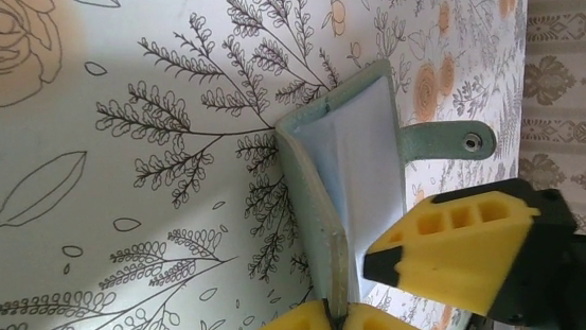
> I need the offset from my fingertips to the small grey-green folding card holder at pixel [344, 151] along my own left/right, up/down and forward/back axes. (in inches) Return JSON. Use signs: + is right and up and forward.
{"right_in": 0.2, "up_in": 0.2, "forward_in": 3.6}
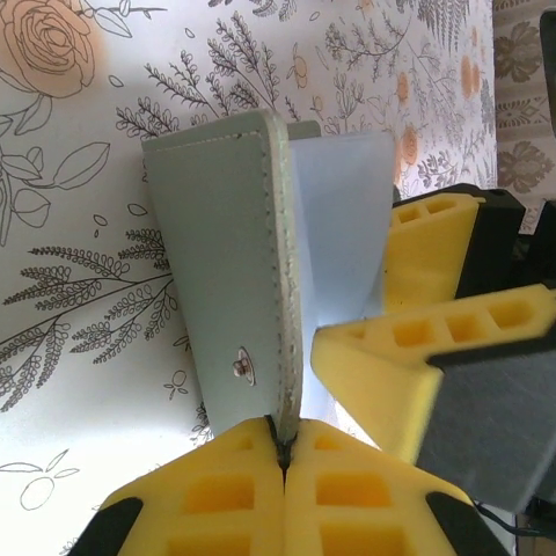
> I need the offset from my fingertips to the small grey-green folding card holder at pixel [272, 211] along my own left/right, up/down and forward/back axes. (in inches) Return JSON. Positive means right and up and forward.
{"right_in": -0.1, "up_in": 1.9, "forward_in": 0.1}
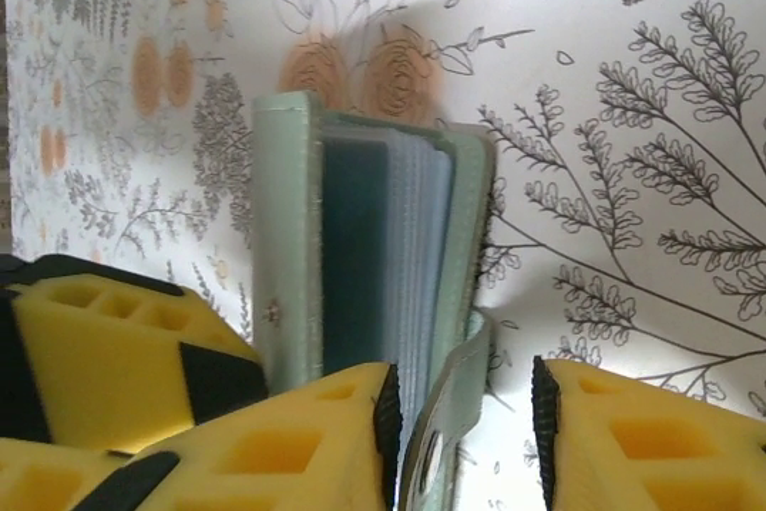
> I need the offset from my fingertips to the grey-green strap at pixel [450, 413] along my own left/right, up/down and forward/back axes. (in inches) Return JSON. Count right and up and forward as positive.
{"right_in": -0.1, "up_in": -1.2, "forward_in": 0.9}
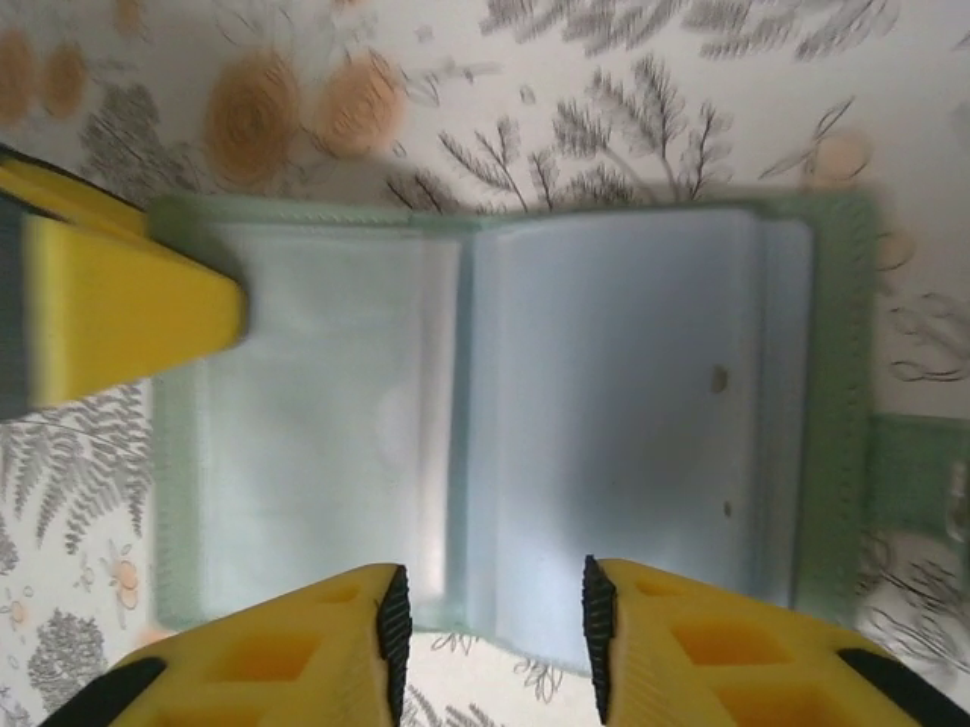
> I need the offset from my fingertips to the green cover at pixel [843, 220] along my own left/right, up/down and forward/back axes. (in inches) Return JSON. Count right and up and forward as positive.
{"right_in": 2.6, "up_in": 1.9, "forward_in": 1.7}
